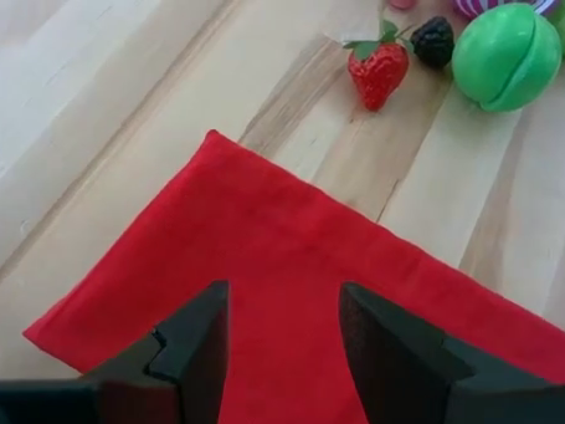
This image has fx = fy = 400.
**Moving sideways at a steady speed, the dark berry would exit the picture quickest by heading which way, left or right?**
right

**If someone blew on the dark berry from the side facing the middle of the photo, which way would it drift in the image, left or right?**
right

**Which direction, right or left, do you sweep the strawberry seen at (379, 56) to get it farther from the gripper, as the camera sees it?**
right

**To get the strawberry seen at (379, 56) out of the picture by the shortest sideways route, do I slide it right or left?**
right

